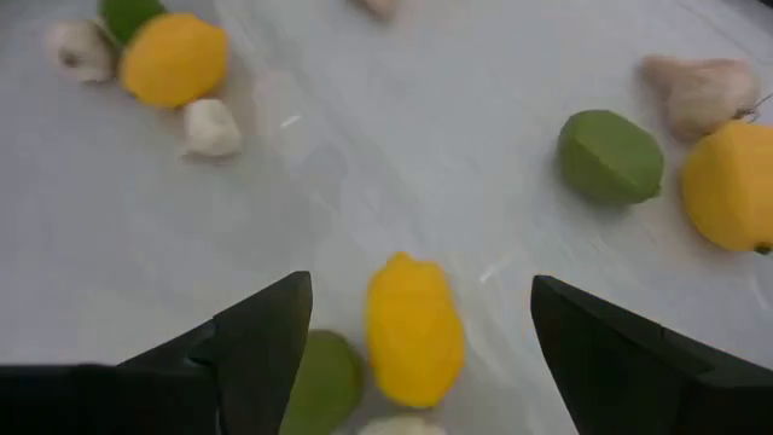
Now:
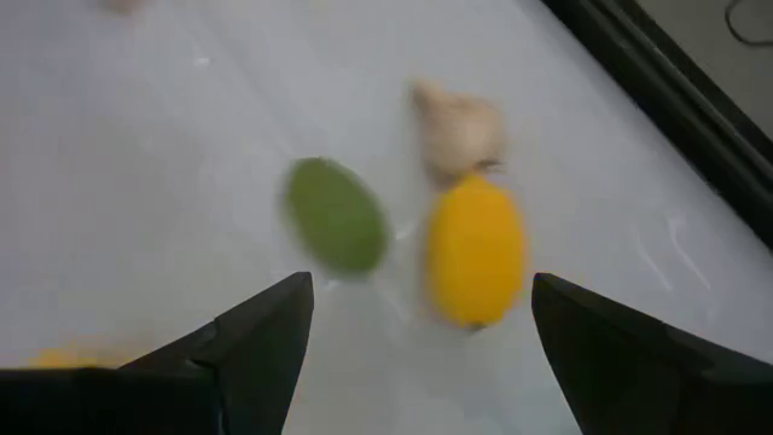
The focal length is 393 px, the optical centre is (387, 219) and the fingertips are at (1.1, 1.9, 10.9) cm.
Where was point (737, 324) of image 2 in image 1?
out of view
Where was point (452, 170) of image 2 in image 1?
[706, 124]
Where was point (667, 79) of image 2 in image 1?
out of view
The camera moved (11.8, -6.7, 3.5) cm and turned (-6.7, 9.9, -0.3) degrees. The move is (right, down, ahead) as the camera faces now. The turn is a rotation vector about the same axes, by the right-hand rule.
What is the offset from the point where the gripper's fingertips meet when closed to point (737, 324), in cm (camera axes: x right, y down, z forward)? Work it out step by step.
In image 1: out of view, so can't triangulate
Depth ≈ 21.0 cm
Right of the camera ≈ 19.0 cm
Down from the camera ≈ 5.7 cm
Offset = (right, down, depth) − fingertips = (19.0, 5.7, 21.0) − (1.1, 1.9, 10.9) = (17.9, 3.8, 10.1) cm
Between the fingers? no
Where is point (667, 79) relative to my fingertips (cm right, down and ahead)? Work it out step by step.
In image 1: out of view, so can't triangulate
Depth ≈ 23.1 cm
Right of the camera ≈ 16.7 cm
Down from the camera ≈ -8.4 cm
Offset = (right, down, depth) − fingertips = (16.7, -8.4, 23.1) − (1.1, 1.9, 10.9) = (15.6, -10.3, 12.2) cm
Between the fingers? no
